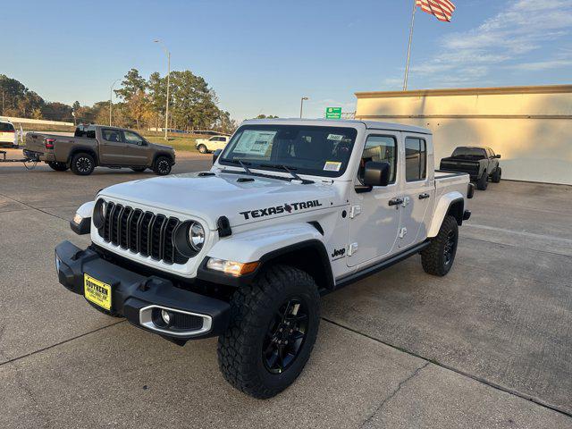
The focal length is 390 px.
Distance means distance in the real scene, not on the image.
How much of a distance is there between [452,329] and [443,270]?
1525 millimetres

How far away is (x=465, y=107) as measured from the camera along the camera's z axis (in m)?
22.1

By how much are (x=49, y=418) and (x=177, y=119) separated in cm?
7258

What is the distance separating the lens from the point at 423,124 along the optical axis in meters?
23.5

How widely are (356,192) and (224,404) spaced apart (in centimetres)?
182

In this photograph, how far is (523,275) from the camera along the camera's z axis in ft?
17.7

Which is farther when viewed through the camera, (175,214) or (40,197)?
(40,197)

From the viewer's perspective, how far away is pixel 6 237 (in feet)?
18.4

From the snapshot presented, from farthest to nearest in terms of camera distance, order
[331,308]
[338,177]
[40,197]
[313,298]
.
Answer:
1. [40,197]
2. [331,308]
3. [338,177]
4. [313,298]

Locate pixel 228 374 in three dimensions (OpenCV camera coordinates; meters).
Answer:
(-0.34, 0.96, 2.32)

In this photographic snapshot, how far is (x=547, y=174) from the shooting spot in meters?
20.1

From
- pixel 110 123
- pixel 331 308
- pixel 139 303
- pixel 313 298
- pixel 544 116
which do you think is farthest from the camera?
pixel 110 123

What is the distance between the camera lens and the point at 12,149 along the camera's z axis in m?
20.2

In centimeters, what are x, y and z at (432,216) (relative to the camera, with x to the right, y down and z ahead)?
(175, 3, 468)

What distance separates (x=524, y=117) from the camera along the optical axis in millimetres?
20344

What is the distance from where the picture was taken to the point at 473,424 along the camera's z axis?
239 centimetres

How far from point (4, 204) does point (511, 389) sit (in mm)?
8940

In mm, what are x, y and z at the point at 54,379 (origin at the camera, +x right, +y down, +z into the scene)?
(-1521, 1086, 2566)

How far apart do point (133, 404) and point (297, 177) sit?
1988 millimetres

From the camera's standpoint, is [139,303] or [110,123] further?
[110,123]

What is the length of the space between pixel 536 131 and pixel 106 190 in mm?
22709

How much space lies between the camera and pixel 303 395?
256 centimetres

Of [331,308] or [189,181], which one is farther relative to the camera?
[331,308]
